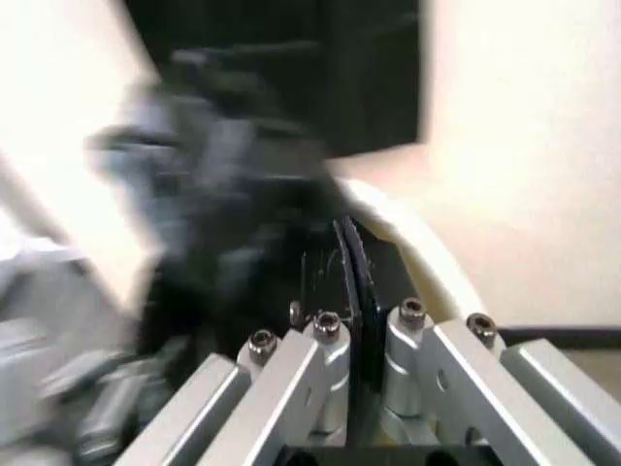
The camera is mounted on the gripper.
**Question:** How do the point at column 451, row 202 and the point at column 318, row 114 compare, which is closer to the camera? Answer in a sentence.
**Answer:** The point at column 318, row 114 is closer.

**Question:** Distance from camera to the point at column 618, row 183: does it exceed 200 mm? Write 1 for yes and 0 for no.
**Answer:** 1

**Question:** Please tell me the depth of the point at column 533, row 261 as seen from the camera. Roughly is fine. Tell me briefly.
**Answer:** About 493 mm from the camera.

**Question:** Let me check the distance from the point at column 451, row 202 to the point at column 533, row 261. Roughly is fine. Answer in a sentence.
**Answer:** I get 164 mm.

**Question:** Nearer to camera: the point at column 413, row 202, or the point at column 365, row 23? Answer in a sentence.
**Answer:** The point at column 365, row 23 is closer to the camera.

